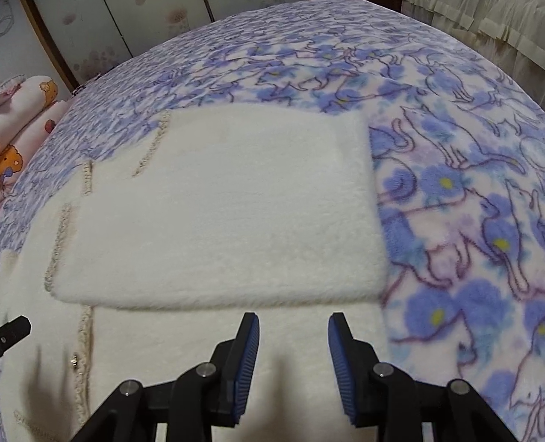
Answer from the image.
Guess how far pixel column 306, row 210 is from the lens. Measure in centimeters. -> About 19.8 centimeters.
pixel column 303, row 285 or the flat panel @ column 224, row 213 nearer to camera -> Pixel column 303, row 285.
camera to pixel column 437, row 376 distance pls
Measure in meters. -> About 0.122 meters.
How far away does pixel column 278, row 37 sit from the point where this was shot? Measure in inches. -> About 21.0 inches.
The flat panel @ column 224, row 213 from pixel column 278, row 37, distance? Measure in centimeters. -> About 54.9 centimeters.
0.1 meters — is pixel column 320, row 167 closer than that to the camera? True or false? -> False.
